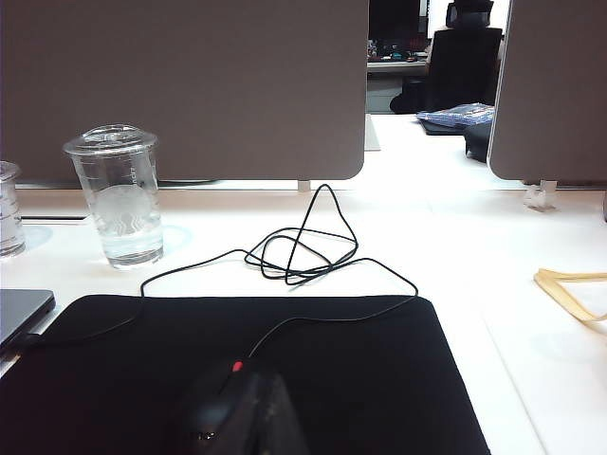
Q1. Determine whether the taller cup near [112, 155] lies to the right or left of the gripper in image coordinates.
A1. left

Q2. Can you tell me whether the laptop is within 70 cm of the gripper's fingertips in a straight line?
A2. yes

Q3. vertically in the picture, does the laptop go down or up to reach the taller cup?
A3. up

Q4. Would the gripper fingertips overshoot the taller cup given a forward move of 70 cm?
A4. yes

